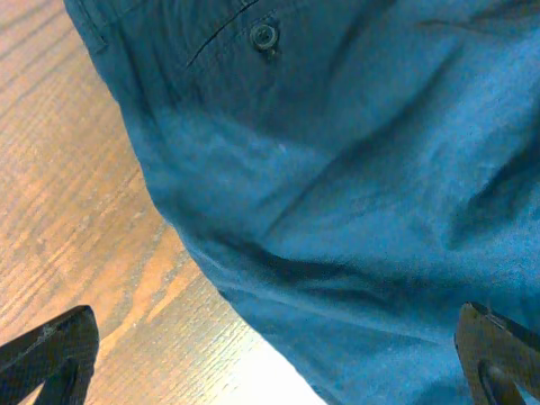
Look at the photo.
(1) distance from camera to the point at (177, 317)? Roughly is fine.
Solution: 11 in
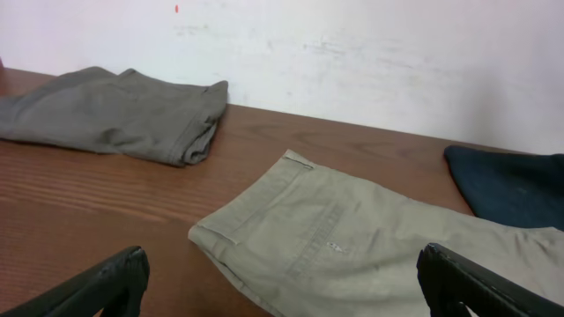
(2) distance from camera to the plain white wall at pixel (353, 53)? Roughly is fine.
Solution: 21 in
